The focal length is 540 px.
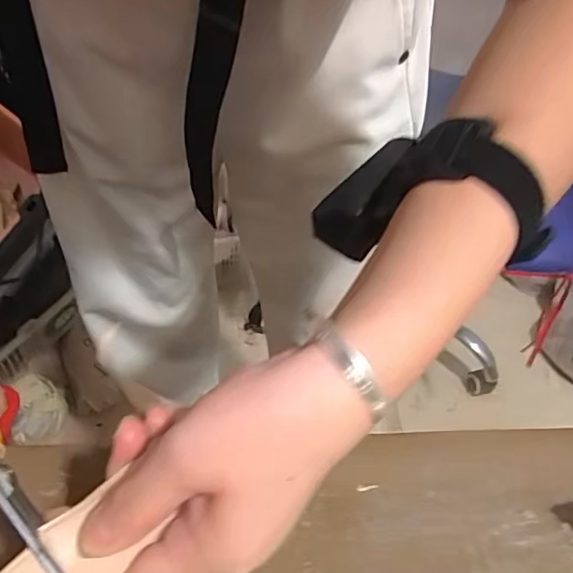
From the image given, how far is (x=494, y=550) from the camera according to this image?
0.274 meters

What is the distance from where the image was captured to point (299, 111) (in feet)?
1.583

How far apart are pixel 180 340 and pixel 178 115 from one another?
1.240 feet

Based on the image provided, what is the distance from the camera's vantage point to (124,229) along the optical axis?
613 millimetres

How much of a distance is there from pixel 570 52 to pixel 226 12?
223 millimetres

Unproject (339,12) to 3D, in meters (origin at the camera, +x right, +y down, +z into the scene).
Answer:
(0.037, -0.192, 0.424)

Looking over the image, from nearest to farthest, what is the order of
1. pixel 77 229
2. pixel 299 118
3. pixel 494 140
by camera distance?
pixel 494 140, pixel 299 118, pixel 77 229

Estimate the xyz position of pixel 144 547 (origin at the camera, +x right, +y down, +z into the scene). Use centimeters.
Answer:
(-5.4, 10.0, 19.0)

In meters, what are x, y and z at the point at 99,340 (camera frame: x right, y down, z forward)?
(-0.242, 0.072, 0.681)

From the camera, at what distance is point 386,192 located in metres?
0.262

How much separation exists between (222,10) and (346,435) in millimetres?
308

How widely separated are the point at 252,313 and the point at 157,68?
892 millimetres

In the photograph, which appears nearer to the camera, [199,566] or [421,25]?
[199,566]

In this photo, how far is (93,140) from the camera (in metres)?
0.511

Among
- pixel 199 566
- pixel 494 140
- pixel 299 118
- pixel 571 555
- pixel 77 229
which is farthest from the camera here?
pixel 77 229

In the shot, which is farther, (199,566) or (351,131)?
(351,131)

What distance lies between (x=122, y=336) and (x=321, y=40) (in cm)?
43.5

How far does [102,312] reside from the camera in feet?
2.166

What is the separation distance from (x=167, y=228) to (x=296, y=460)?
45.9 centimetres

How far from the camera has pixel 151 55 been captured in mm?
443

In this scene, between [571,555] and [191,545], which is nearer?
[191,545]

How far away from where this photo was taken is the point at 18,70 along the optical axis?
1.602 feet

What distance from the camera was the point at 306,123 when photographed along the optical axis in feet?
1.606
